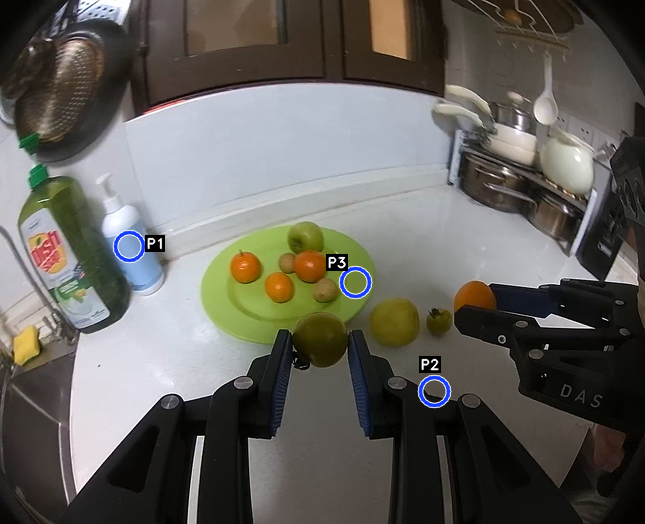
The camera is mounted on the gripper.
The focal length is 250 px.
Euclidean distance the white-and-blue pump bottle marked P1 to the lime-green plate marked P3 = 30.0 centimetres
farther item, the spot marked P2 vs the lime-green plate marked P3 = the lime-green plate marked P3
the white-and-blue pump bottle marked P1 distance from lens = 25.5 centimetres
